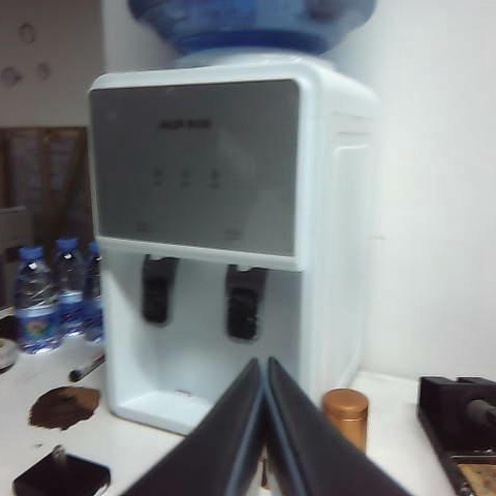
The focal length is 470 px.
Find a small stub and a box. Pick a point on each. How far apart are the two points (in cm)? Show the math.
Small stub: pixel (58, 454), depth: about 45.7 cm
Box: pixel (61, 477), depth: about 43.1 cm
Gap in the image plane: about 1.7 cm
Depth gap = 45.7 - 43.1 = 2.6 cm
Distance = sqrt(gap in the image plane^2 + depth gap^2) = sqrt(1.7^2 + 2.6^2) = 3.1 cm
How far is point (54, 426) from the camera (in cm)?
54.0
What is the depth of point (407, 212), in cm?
60.4
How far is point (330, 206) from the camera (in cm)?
43.3
